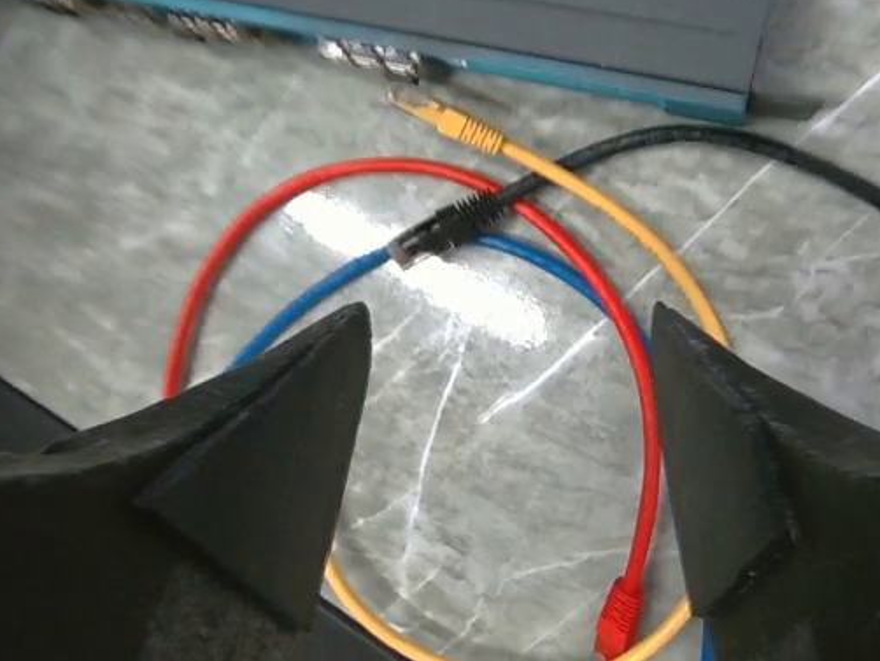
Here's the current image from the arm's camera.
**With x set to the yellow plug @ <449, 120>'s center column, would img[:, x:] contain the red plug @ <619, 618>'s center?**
Yes

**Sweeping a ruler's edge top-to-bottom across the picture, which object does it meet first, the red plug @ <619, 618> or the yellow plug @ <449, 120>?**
The yellow plug

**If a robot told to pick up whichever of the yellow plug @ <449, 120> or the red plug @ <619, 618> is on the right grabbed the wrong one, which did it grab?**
The yellow plug

